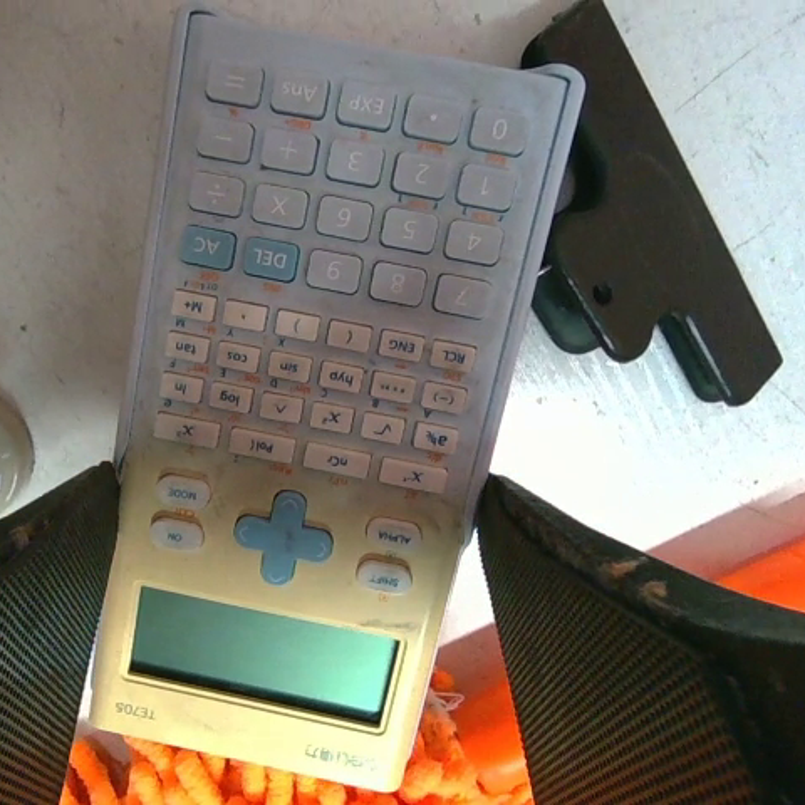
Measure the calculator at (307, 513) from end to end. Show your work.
Physical size ≈ 13.8 cm
Edge pixels: (267, 766), (381, 48)
Size in the image = √((381 − 267)² + (766 − 48)²) = 727 px
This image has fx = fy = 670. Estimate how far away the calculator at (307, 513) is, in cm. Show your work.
Distance = focal length × physical size ÷ size in the image = 670 × 13.8 ÷ 727 = 12.7 cm
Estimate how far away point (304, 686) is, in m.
0.13
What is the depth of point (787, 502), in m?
0.18
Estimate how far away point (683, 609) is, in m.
0.07
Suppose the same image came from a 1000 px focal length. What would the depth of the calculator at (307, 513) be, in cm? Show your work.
Distance = focal length × physical size ÷ size in the image = 1000 × 13.8 ÷ 727 = 19.0 cm
